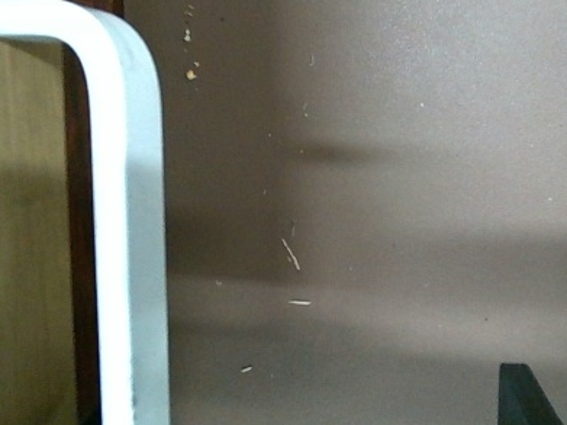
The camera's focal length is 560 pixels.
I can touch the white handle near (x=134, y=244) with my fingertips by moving 3.6 cm left, 5.1 cm up and 5.1 cm back.
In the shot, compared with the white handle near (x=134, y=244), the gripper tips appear lower.
